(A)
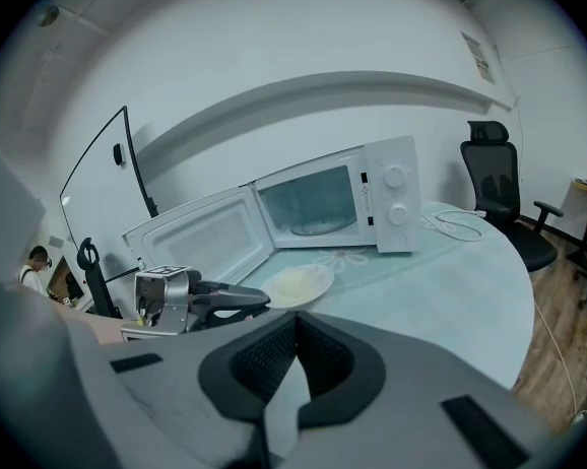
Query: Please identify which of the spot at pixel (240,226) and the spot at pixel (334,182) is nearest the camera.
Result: Between the spot at pixel (240,226) and the spot at pixel (334,182), the one closer to the camera is the spot at pixel (240,226).
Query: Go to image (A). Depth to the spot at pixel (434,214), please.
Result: Relative to the camera, the spot at pixel (434,214) sits at a depth of 42.3cm.
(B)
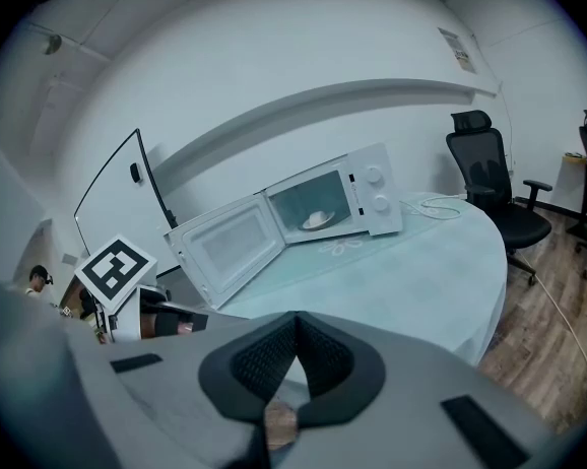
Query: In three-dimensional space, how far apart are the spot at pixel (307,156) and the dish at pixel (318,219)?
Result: The distance separating the spot at pixel (307,156) and the dish at pixel (318,219) is roughly 56.4cm.
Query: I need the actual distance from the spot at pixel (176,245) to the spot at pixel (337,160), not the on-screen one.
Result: The segment joining the spot at pixel (176,245) and the spot at pixel (337,160) has a length of 48.4cm.
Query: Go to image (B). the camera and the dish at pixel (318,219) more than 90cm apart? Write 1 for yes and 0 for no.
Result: 0
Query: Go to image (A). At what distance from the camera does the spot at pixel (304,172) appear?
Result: Measured from the camera, the spot at pixel (304,172) is 36.4cm away.
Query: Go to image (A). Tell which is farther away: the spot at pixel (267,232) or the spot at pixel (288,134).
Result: Of the two, the spot at pixel (267,232) and the spot at pixel (288,134), the farther is the spot at pixel (288,134).
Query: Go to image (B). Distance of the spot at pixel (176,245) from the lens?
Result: The depth of the spot at pixel (176,245) is 32.8cm.
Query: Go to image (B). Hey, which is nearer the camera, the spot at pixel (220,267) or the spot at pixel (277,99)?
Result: Of the spot at pixel (220,267) and the spot at pixel (277,99), the one in front from the camera's view is the spot at pixel (220,267).
